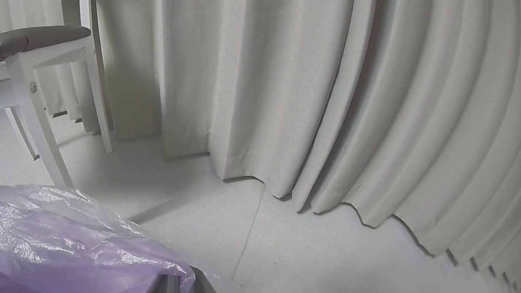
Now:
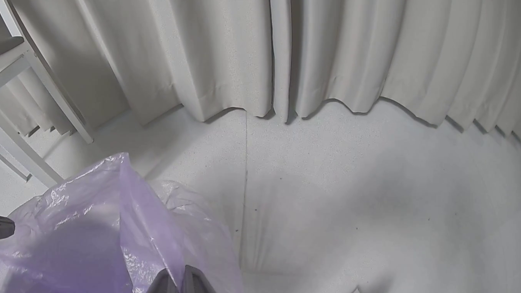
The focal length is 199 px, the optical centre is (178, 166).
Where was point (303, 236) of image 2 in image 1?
out of view
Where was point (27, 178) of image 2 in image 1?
[35, 157]
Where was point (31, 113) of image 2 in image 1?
[65, 98]
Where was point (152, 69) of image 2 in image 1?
[195, 112]
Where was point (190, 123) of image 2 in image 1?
[210, 176]
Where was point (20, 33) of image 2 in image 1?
[89, 26]
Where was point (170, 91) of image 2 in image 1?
[203, 137]
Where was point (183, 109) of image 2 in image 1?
[209, 158]
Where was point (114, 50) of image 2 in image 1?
[169, 81]
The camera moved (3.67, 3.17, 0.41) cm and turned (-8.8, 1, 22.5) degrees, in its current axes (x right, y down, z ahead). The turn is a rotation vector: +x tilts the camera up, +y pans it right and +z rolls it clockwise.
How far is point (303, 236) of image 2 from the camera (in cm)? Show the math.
In image 1: out of view, so can't triangulate
Depth ≈ 33.4 cm
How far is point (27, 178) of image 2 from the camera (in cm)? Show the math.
In image 1: (35, 157)
Lens distortion: too large to triangulate
Depth ≈ 70.4 cm
